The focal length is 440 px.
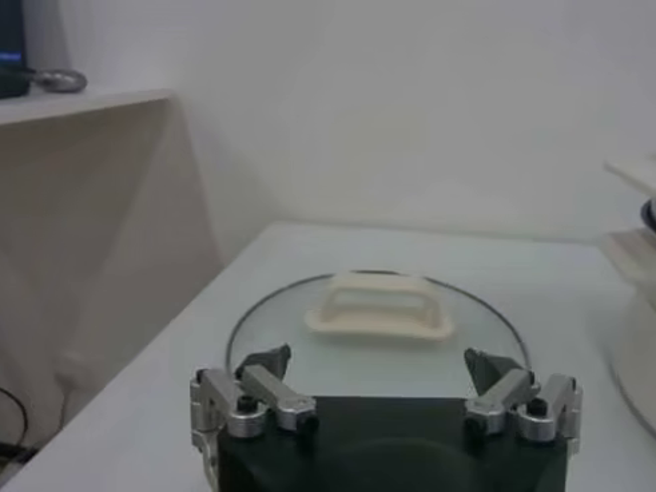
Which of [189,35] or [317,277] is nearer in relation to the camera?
[317,277]

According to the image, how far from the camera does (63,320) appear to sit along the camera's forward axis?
0.96 meters

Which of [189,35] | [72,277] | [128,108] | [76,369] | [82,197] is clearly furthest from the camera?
[76,369]

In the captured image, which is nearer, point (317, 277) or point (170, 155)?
point (317, 277)

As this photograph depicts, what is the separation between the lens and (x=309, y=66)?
0.64 metres

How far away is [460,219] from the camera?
2.188 ft

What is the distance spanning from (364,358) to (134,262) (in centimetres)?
60.4

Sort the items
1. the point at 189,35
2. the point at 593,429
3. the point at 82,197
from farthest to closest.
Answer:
the point at 82,197
the point at 189,35
the point at 593,429

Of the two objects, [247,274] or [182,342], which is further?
[247,274]

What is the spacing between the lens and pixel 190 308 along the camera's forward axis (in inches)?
19.62

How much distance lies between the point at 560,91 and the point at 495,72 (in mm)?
92

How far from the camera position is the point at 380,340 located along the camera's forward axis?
429 mm

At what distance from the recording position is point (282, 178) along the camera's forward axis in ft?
2.35

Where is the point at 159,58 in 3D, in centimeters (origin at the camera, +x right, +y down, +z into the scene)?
(-25.7, -28.7, 69.4)

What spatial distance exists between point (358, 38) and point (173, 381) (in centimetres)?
49.6

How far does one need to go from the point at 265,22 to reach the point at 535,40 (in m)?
0.37

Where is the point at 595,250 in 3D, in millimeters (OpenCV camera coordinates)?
(381, 7, 595)

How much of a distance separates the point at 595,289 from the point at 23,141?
0.94m

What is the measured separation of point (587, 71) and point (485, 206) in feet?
0.73

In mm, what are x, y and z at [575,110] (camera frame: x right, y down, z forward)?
(338, -185, 574)

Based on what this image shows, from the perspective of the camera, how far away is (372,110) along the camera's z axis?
64.3 centimetres

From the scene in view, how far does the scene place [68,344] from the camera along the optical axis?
3.234 ft

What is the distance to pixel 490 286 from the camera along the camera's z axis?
0.52 meters
